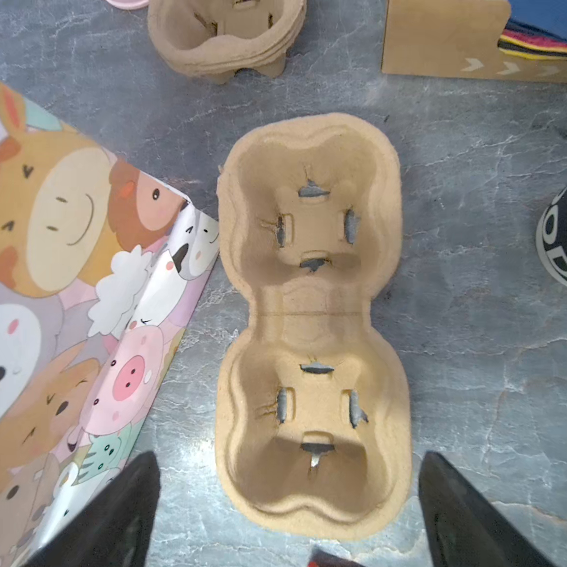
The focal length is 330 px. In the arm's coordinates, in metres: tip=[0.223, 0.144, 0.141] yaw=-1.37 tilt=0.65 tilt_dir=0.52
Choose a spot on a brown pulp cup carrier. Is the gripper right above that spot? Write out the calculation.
Brown pulp cup carrier: at (313, 403)
Spot straight below the gripper: (329, 393)
Offset right in the picture: about -0.010 m
Offset up in the picture: about -0.006 m
Picture right, in the arm's axes = (cos(yaw), sin(yaw)) = (cos(-1.37), sin(-1.37)) = (0.199, -0.980)
Picture up, in the arm's axes = (-sin(yaw), cos(yaw)) = (0.980, 0.199)
Move = offset right * picture right + offset up * picture up = -0.010 * (0.199, -0.980) + (-0.006) * (0.980, 0.199) = (-0.008, 0.009) m
Goal = tip + move = (0.223, 0.144) + (-0.008, 0.009) = (0.215, 0.153) m
Length of the move = sqrt((-0.008)^2 + 0.009^2) = 0.012 m
Lined up (within 0.02 m)? 0.012 < 0.02, so yes
